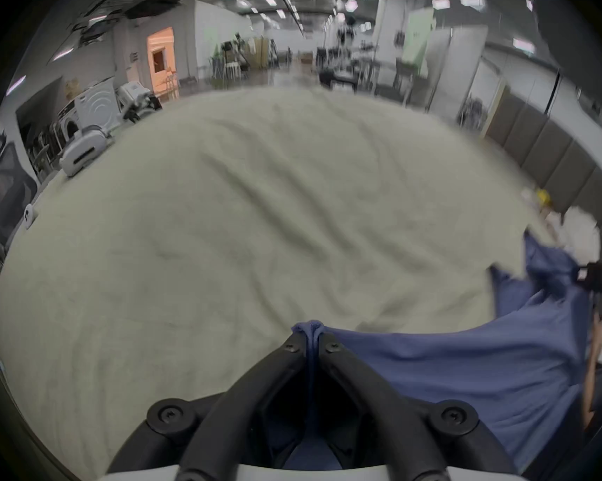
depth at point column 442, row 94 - 74.8 in
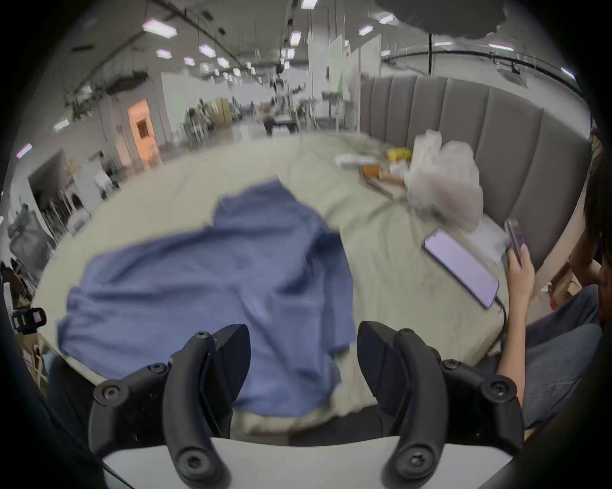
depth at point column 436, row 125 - 16.0 in
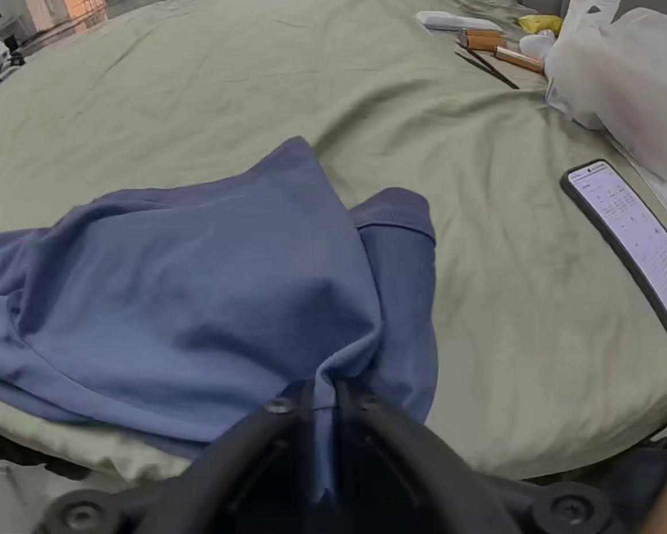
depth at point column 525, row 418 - 5.5 in
